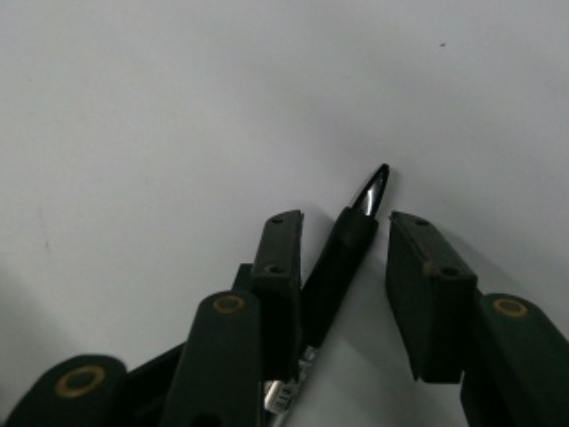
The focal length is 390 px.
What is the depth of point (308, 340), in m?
0.104
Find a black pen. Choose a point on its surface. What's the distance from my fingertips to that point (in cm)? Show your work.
Where the fingertips would meet: pixel (337, 243), depth ≈ 11.2 cm
Black pen: pixel (340, 257), depth ≈ 10.6 cm
Forward = object depth − fingertip depth = 10.6 − 11.2 = -0.6 cm
Right of the fingertips ≈ 0.0 cm
Down from the fingertips ≈ 0.3 cm
Distance = √(forward² + right² + down²) = √((-0.6)² + 0.0² + 0.3²) = 0.7 cm
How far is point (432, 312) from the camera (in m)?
0.071
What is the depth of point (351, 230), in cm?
10.6
